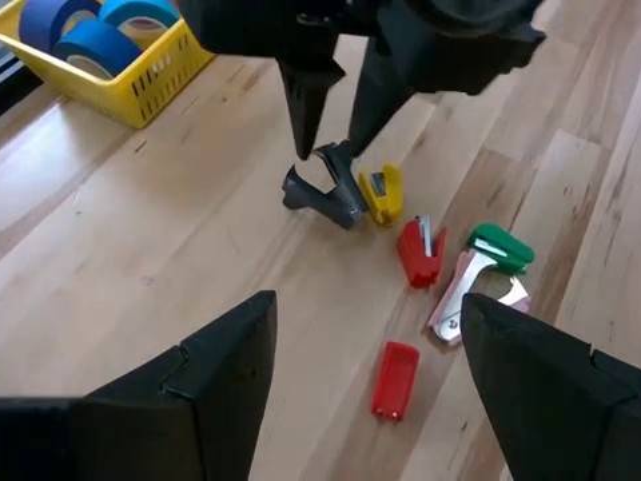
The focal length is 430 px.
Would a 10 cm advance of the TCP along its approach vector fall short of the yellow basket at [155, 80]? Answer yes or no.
yes
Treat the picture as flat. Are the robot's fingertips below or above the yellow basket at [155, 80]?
below
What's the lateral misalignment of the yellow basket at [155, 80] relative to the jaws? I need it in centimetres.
13.3 cm to the left
